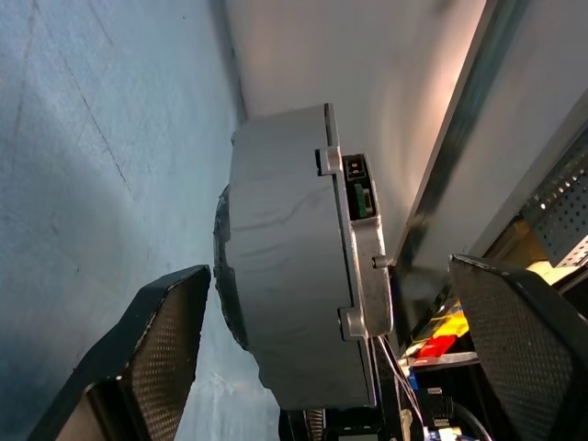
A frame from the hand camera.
dist the spot at pixel x=107, y=39 to the lid located at x=367, y=266 - 17.7cm
extra camera distance the lid located at x=367, y=266 compared to the spot at pixel x=105, y=423 - 2.4cm
distance from camera to the spot at pixel x=340, y=380 - 9.3cm
more distant of the spot at pixel x=107, y=39 / the spot at pixel x=562, y=383 - The spot at pixel x=107, y=39
distance the spot at pixel x=350, y=396 to the spot at pixel x=105, y=423 - 6.1cm
